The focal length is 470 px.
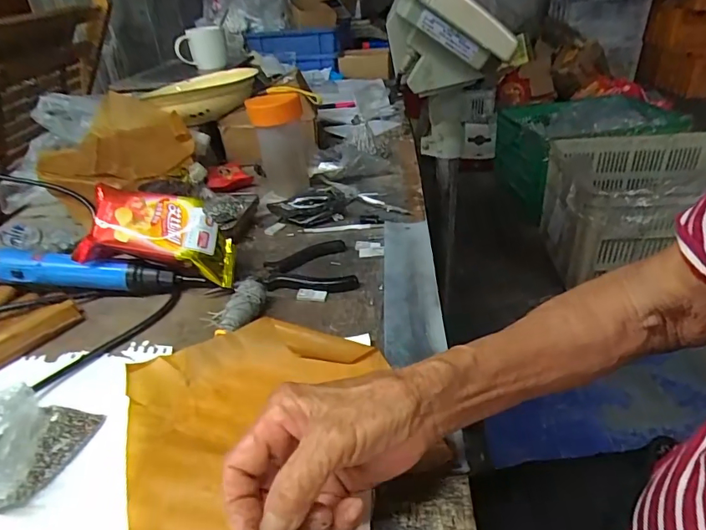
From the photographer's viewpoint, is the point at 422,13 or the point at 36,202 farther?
the point at 36,202

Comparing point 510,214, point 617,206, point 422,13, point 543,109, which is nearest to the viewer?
point 422,13

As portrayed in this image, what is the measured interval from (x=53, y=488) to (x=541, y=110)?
2.713m

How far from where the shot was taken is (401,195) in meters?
0.687

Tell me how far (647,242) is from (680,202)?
0.504 feet

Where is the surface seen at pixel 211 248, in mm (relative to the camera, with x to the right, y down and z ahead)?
(-147, -17, 487)

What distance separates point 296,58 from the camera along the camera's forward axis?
1769 millimetres

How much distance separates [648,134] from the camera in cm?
182.7

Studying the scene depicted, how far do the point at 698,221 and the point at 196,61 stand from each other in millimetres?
1328

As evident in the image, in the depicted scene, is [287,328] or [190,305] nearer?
[287,328]

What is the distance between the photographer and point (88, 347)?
0.444m

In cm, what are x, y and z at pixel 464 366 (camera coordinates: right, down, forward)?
(6.2, 5.6, 25.9)

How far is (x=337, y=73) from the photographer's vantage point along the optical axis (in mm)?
1632

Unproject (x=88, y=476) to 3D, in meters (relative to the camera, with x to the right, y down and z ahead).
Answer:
(-0.176, 0.141, 0.312)

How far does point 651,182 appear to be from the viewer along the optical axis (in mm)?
1821

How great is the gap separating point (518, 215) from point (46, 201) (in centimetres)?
161.8

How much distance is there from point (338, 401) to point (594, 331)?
7.22 inches

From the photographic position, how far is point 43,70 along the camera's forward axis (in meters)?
1.452

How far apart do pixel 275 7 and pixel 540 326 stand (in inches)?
76.92

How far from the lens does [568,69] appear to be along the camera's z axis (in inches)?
98.67

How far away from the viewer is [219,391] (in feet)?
1.221

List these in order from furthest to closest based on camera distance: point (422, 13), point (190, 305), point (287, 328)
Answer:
point (422, 13), point (190, 305), point (287, 328)

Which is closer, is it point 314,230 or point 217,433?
point 217,433
